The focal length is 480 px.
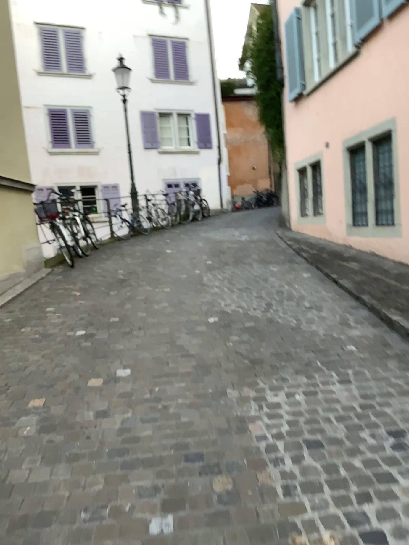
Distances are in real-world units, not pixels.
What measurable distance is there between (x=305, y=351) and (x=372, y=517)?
166cm

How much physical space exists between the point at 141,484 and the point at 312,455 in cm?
78

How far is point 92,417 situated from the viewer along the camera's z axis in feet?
8.67

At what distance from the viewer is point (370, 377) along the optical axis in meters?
2.93

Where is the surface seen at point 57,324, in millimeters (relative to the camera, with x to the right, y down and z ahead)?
(-1336, 474, 4321)

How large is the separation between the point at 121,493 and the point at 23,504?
0.40m

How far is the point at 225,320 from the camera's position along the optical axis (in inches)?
167

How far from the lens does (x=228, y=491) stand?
6.58 feet

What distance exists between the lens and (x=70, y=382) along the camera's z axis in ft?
10.2

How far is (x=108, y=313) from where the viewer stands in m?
4.59

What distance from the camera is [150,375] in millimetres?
3168

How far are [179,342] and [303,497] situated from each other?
196 cm

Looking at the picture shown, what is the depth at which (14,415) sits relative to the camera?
2716 millimetres

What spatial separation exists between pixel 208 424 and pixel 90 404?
74 cm

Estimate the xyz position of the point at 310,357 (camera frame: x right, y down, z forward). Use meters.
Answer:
(0.73, 0.59, 3.30)

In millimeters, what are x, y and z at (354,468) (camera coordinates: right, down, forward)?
(656, 858, 2092)

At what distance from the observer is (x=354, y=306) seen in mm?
4419

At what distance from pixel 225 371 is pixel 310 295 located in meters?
1.86
